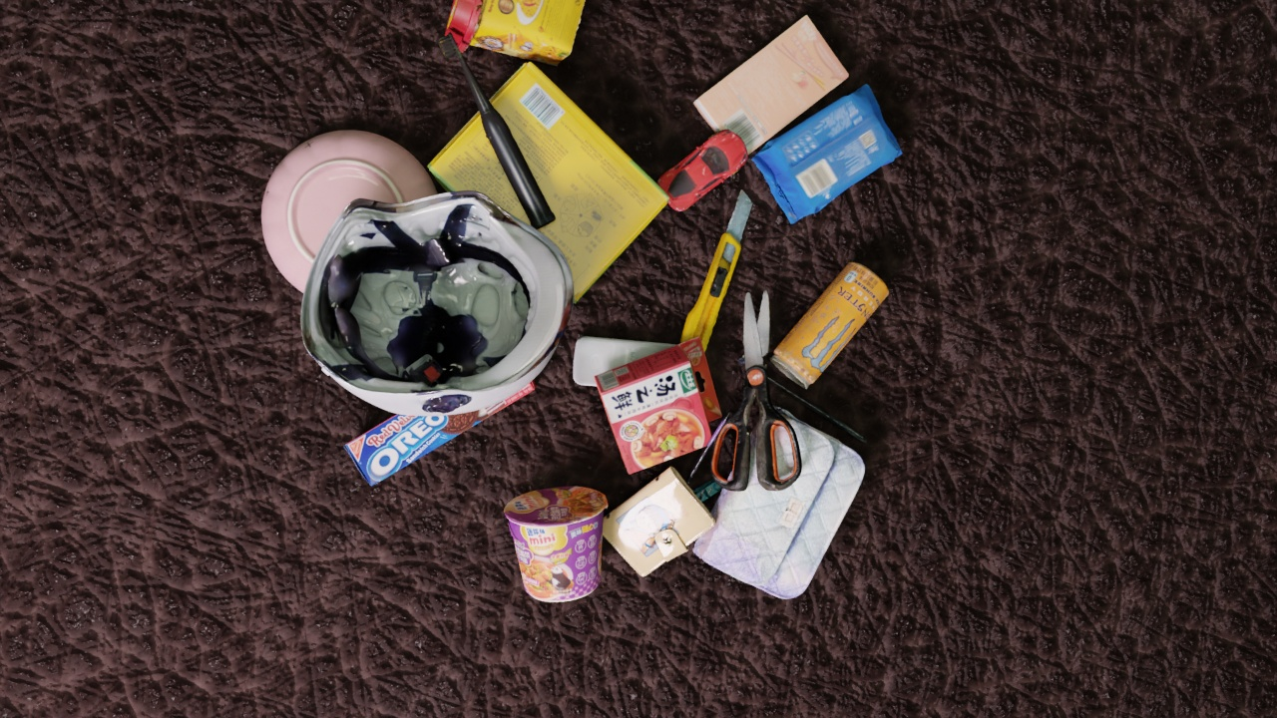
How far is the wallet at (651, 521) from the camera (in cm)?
102.9
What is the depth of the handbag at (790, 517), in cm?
103.5
